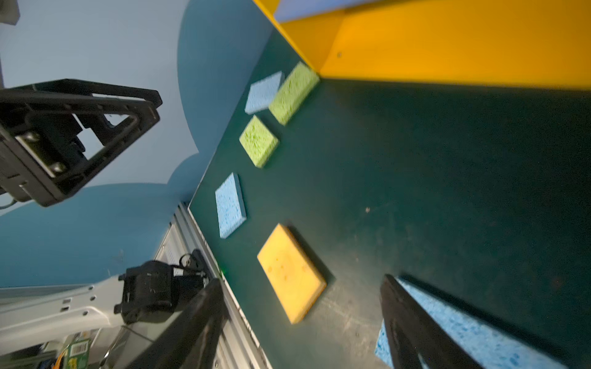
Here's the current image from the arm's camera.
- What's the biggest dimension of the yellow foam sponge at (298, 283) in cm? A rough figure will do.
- 12 centimetres.
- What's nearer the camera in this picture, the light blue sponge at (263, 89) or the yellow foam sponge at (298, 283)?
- The yellow foam sponge.
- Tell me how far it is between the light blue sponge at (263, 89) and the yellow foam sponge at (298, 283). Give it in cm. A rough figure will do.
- 43 centimetres.
